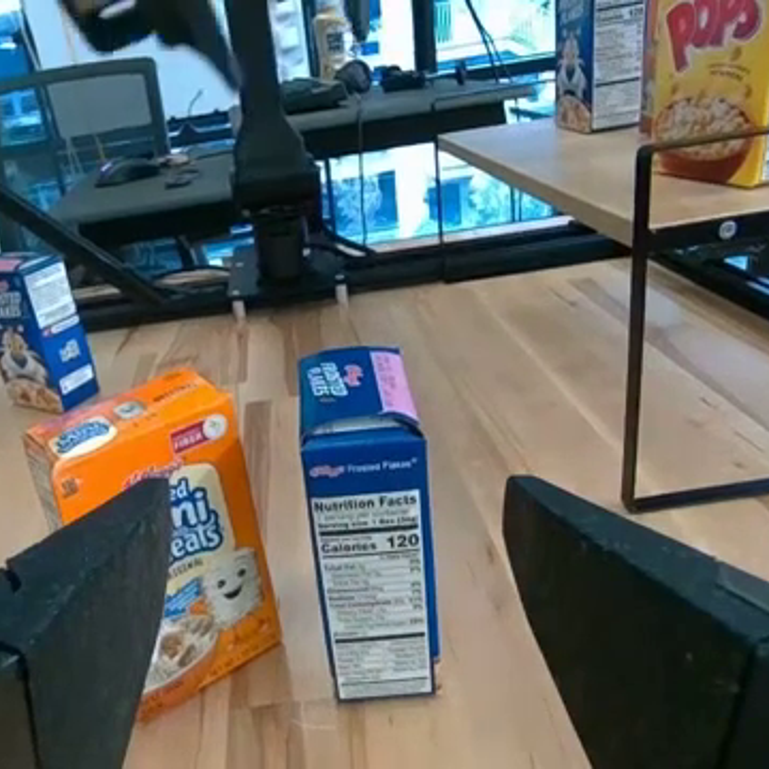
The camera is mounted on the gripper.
Should the hand be moved left or right to match up with the orange box at (154, 434)? -> left
Lateral offset direction of the cereal box at (752, 54) relative to the TCP: left or right? -> right
Tool tip moves 400 mm along its heading. Still short of the cereal box at (752, 54) afterwards? -> no
